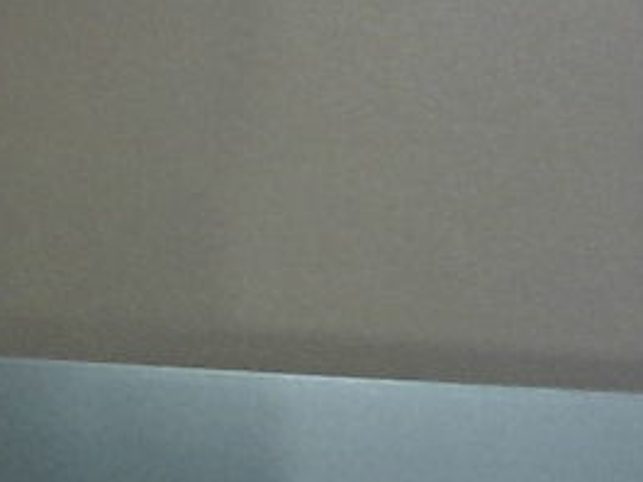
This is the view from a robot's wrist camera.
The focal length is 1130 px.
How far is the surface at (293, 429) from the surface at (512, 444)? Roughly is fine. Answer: About 37 mm
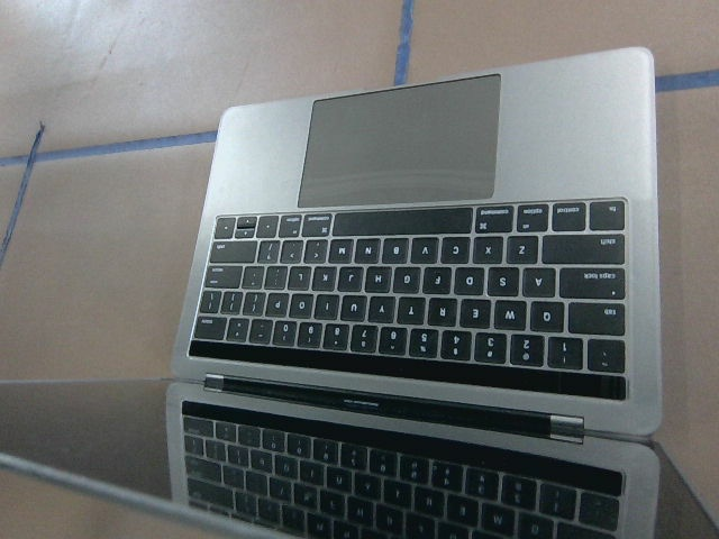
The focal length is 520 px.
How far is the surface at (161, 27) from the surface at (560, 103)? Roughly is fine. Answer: About 393 mm
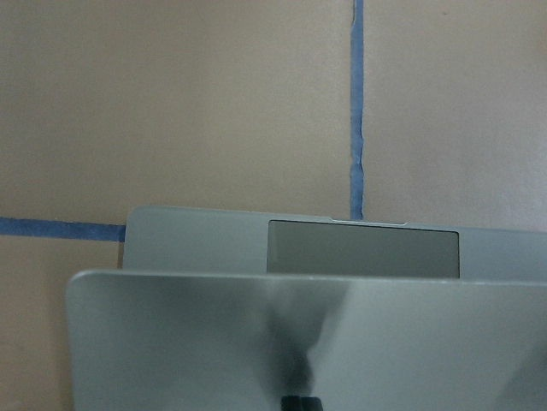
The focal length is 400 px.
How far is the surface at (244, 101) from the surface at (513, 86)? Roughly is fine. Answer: About 219 mm
